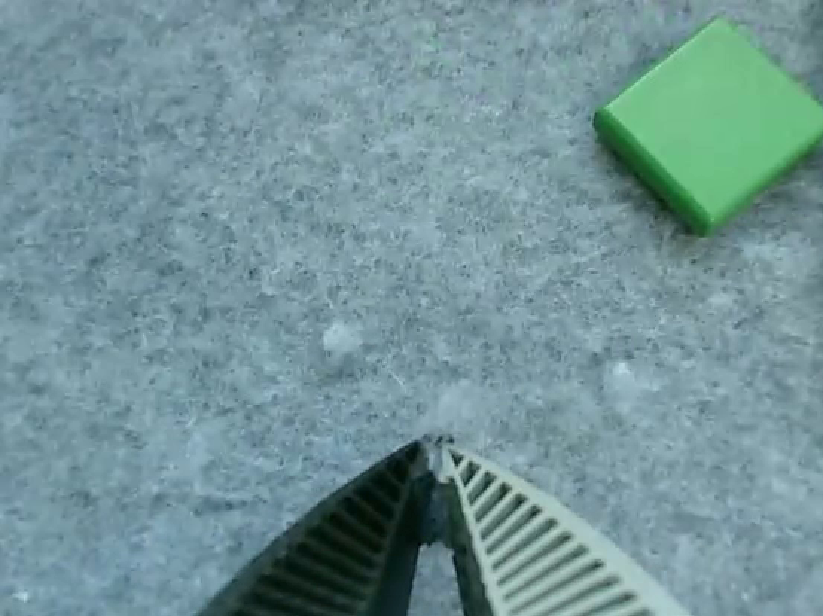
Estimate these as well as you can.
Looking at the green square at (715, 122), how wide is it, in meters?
0.036 meters
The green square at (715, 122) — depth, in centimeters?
13.9 centimeters
